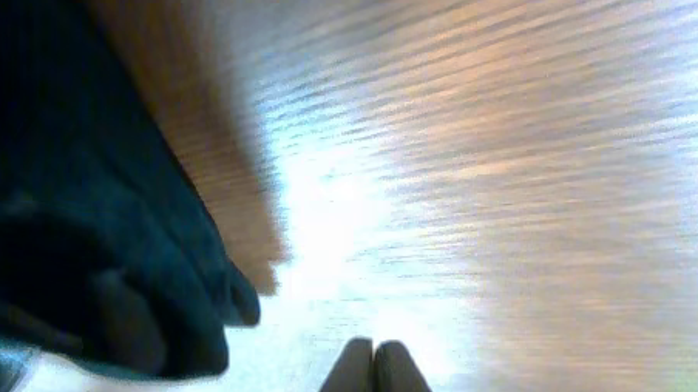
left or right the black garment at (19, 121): left
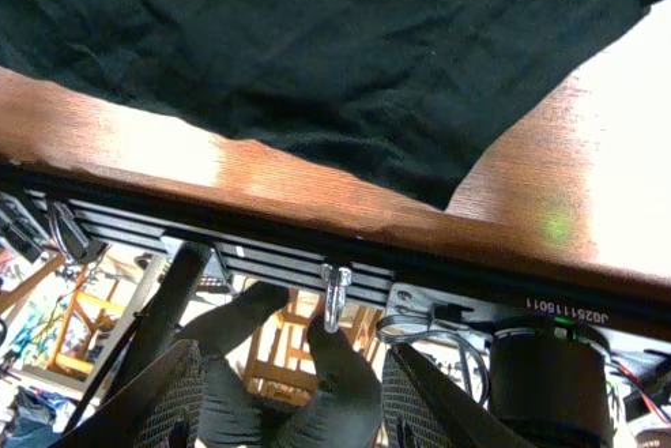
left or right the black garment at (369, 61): right
